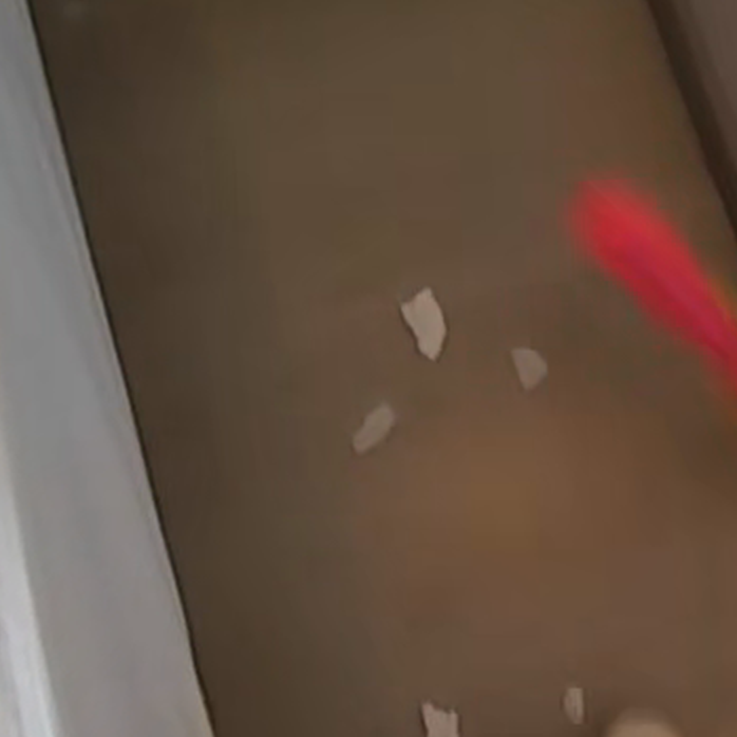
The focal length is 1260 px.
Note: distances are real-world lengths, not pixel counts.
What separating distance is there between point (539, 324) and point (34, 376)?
0.62 meters

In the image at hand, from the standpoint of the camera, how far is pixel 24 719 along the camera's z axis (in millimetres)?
629

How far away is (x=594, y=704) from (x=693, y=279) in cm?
43.9

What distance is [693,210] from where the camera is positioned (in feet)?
4.04

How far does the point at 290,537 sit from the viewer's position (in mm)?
1173

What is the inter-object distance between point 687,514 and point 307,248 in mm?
458

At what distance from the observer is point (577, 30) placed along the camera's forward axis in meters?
1.29

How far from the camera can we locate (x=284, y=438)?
1.20 m

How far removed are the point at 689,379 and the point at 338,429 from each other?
0.35m

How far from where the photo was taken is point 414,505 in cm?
120.2

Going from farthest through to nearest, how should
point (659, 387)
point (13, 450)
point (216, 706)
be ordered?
1. point (659, 387)
2. point (216, 706)
3. point (13, 450)

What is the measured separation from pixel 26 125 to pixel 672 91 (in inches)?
27.06

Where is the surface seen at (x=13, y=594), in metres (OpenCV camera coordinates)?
(-0.177, 0.113, 0.643)

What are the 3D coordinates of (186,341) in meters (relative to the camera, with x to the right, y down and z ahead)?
(-0.169, -0.026, 1.187)

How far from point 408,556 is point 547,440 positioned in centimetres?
17.5

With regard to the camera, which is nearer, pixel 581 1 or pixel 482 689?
pixel 482 689

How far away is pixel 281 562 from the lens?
1162mm

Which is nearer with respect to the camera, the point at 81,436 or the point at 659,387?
the point at 81,436

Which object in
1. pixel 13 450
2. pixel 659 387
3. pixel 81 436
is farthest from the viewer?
pixel 659 387

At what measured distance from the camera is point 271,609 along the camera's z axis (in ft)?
3.76

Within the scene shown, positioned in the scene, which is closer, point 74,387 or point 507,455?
point 74,387

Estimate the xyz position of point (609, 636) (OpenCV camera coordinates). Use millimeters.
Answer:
(228, 253, 1190)

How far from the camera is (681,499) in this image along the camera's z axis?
1.24 metres
